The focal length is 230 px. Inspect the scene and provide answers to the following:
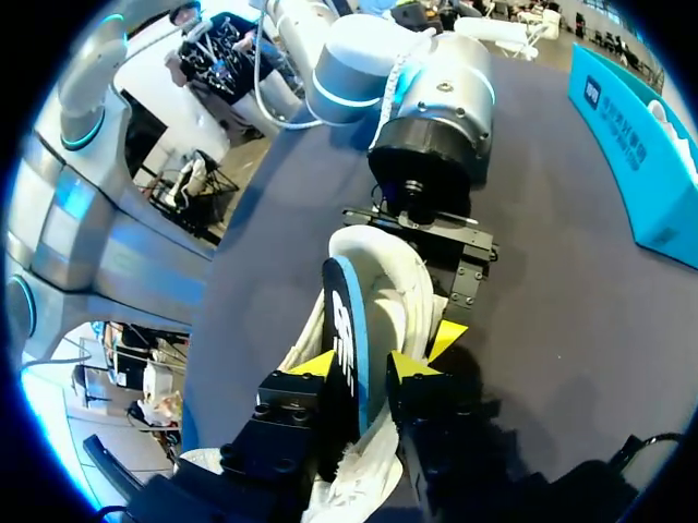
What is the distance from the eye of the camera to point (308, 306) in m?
0.25

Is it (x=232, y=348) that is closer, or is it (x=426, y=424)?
(x=426, y=424)

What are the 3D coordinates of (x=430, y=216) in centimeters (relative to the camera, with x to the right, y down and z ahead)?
(5.0, -3.9, 16.6)

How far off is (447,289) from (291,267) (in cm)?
18.5

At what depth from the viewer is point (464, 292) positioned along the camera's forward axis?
6.31 inches

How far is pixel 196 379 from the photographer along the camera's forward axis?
273 mm

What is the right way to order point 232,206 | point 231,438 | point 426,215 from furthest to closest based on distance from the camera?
1. point 232,206
2. point 231,438
3. point 426,215

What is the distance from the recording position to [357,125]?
0.34 meters

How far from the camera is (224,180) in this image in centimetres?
182.8

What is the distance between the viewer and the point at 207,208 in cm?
182.7

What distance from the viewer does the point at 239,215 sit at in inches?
14.35

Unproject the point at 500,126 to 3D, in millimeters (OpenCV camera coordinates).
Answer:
(201, -210, 249)

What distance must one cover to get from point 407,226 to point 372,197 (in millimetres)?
114

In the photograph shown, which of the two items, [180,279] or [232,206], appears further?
[232,206]

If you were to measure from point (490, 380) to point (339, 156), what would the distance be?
0.35 m

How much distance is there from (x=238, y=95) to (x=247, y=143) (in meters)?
1.52

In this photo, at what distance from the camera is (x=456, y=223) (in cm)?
16.1
